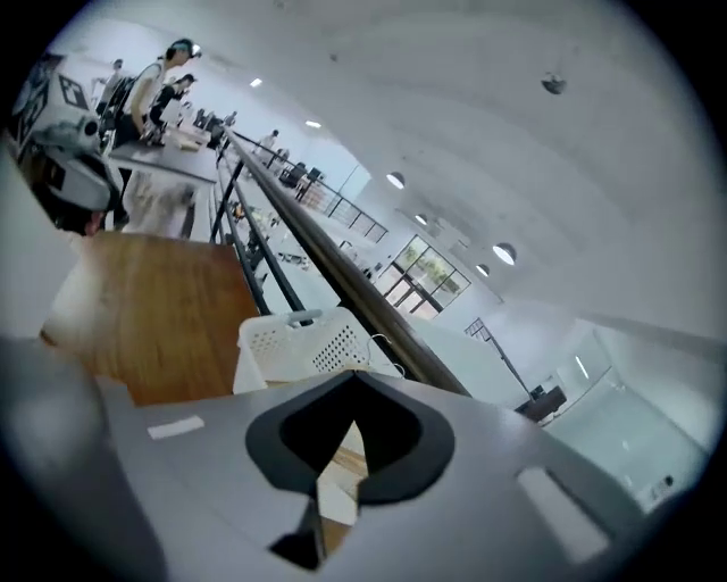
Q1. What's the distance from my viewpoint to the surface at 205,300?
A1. roughly 38.0 cm

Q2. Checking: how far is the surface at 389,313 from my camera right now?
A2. roughly 37.1 cm

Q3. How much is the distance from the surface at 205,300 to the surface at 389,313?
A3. roughly 49.6 cm

